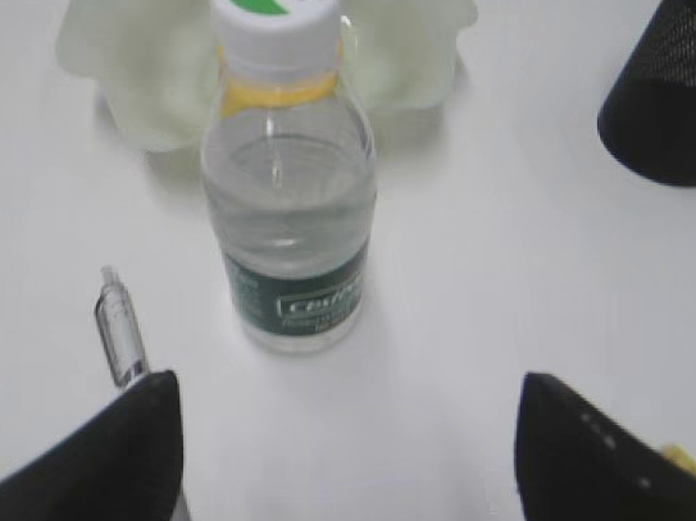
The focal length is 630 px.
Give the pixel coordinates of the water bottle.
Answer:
[291,182]

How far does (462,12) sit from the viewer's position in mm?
335

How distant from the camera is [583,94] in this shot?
374 millimetres

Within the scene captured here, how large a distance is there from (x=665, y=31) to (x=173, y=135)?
0.778 ft

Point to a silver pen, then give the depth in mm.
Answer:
(122, 336), 272 mm

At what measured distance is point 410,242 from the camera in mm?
309

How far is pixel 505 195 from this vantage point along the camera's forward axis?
32.8cm

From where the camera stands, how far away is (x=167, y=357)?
269mm

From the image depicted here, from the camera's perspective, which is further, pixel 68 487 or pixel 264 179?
pixel 264 179

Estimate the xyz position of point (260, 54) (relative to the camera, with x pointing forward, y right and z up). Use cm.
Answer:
(15.0, -2.1, 4.9)

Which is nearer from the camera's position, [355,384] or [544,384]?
[544,384]

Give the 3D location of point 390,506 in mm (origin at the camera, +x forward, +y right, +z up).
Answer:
(243, 16, -93)

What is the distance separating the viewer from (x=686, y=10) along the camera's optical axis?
0.282 m

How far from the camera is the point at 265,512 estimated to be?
23.9 cm

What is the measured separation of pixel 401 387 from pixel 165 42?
23.6 centimetres

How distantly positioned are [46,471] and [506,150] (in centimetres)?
30.5

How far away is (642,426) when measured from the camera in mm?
266

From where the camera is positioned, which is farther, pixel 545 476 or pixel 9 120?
pixel 9 120

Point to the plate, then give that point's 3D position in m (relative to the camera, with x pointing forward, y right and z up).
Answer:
(436, 41), at (0.340, 0.048, 0.118)

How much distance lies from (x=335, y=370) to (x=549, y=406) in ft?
0.567
